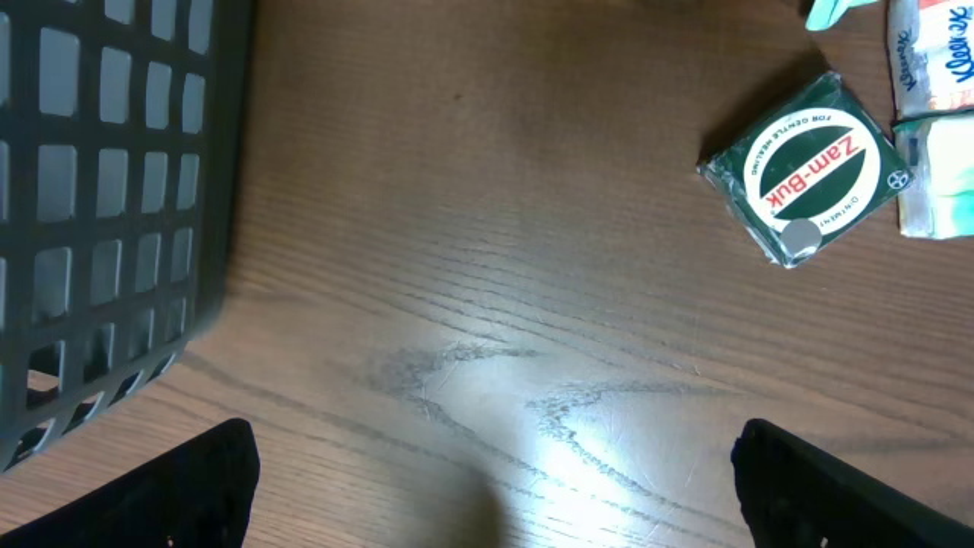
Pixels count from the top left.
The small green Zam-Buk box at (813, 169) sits 0.20 metres from the gripper's fingertips.
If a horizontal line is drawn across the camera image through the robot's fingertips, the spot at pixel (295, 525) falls below it.
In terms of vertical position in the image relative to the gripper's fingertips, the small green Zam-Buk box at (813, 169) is further up.
